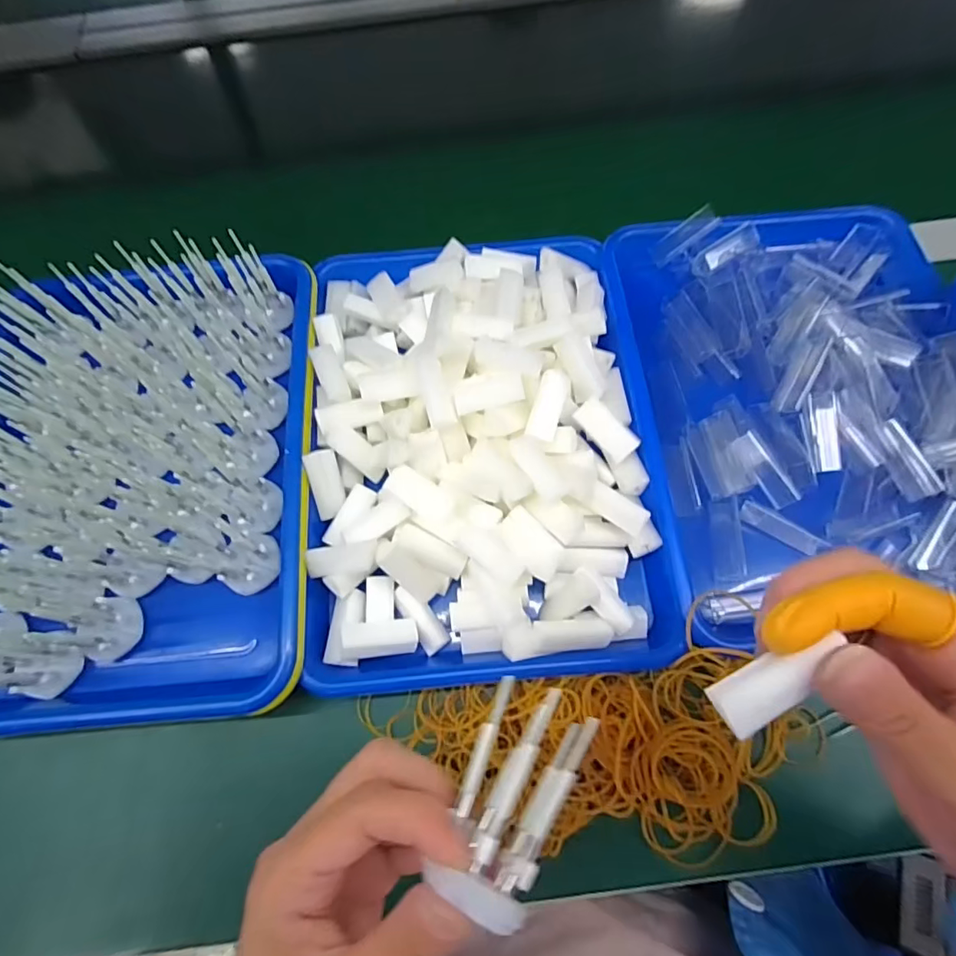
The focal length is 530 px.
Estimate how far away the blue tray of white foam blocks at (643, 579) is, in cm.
36.6
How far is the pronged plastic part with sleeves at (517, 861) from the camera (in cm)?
18.7
